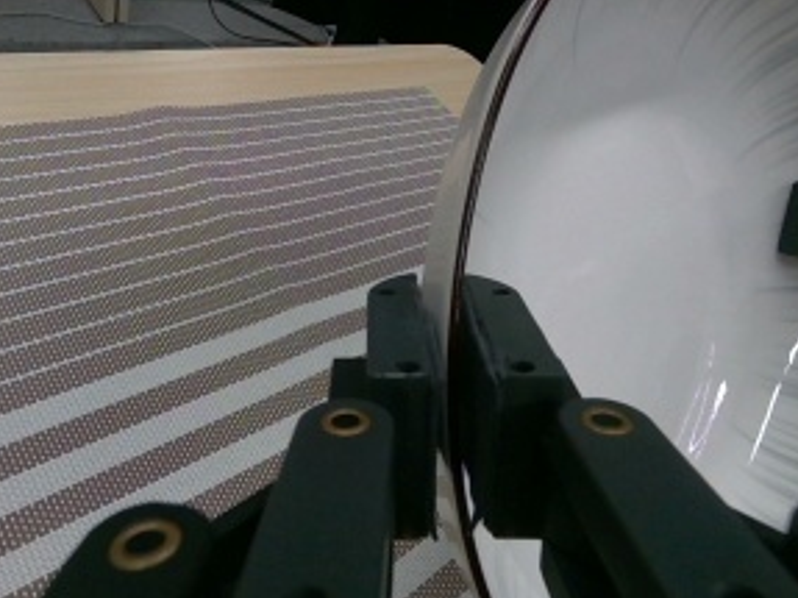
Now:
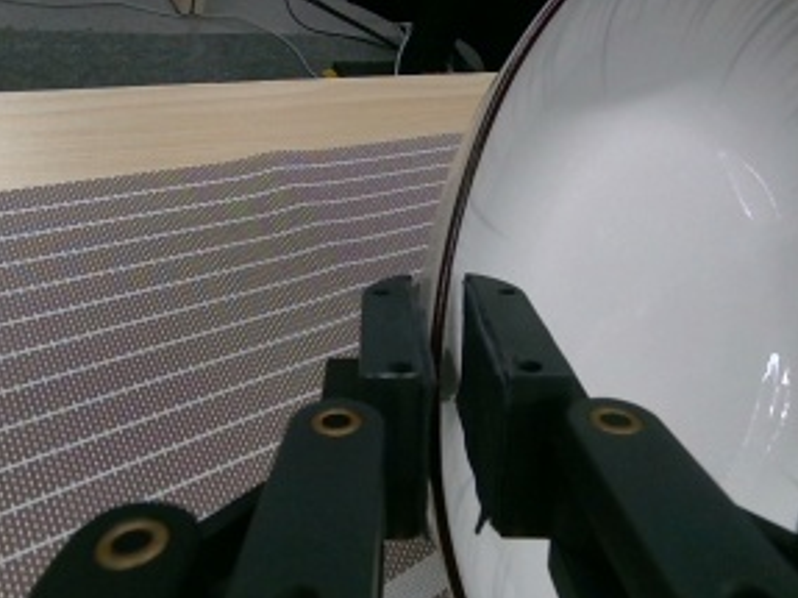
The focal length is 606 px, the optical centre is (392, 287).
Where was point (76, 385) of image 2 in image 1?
out of view
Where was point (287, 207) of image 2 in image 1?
[171, 153]
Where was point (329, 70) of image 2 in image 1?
hidden
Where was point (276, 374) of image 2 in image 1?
[154, 282]
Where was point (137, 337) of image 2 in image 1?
[25, 254]
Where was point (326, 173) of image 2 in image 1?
[210, 127]
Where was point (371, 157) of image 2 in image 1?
[253, 114]
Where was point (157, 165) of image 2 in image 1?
[47, 119]
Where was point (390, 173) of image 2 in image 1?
[271, 128]
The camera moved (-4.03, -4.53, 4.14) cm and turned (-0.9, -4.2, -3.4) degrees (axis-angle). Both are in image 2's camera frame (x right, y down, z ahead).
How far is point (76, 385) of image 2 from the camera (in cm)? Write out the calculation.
Same point in image 1: out of view, so can't triangulate
Depth by eye ≈ 20.3 cm
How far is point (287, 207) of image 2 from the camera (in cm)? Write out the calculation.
Same point in image 1: (171, 153)
Lens distortion: small
With the camera's turn undone = (171, 153) rotated by (0.9, 4.2, 3.4) degrees = (228, 135)
Shift in y = 135 - 207 = -72 px
Pixels from centre = 135 - 287 = -152 px
Depth = (focal length × move down - pixels from centre × move ahead) / shift = (606 × (-4.53) - (-152) × 4.14) / (-72) = (-2745.18 - (-629.28)) / (-72) = -2115.9 / (-72) = 29.4 cm
